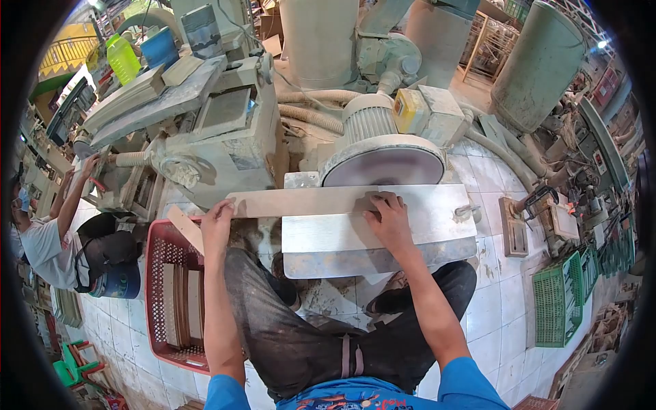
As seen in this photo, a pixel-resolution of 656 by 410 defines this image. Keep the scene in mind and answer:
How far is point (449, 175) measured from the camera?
1.776 feet

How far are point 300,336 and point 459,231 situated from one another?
1.537ft

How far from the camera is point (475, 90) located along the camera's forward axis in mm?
1671

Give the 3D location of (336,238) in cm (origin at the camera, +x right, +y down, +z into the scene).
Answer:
(0.8, 7.6, 45.7)

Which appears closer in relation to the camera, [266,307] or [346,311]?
[266,307]

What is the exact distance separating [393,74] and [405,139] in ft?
3.27

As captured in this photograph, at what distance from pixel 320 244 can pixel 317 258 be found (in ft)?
0.10

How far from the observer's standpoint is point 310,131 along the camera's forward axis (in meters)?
1.24

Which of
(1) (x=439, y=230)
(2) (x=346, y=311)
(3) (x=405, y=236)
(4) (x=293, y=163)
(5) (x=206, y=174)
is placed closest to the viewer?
(3) (x=405, y=236)

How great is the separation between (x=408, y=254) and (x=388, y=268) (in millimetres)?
75

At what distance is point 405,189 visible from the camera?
0.52m

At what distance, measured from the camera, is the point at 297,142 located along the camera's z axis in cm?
120.7

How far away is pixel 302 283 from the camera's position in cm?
91.0

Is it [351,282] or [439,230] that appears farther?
[351,282]

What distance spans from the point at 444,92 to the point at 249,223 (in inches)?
39.13

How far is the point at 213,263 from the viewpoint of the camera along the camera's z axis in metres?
0.34

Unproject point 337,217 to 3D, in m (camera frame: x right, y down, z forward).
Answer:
(0.012, 0.031, 0.470)

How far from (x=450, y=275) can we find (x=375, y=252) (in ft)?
0.73

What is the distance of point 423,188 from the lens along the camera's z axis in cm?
51.8

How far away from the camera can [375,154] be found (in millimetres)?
392

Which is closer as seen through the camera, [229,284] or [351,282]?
[229,284]

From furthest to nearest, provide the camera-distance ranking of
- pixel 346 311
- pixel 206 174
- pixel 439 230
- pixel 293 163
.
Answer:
pixel 293 163 → pixel 346 311 → pixel 206 174 → pixel 439 230

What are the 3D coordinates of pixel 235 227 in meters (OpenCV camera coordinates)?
(-0.498, 0.122, 1.001)
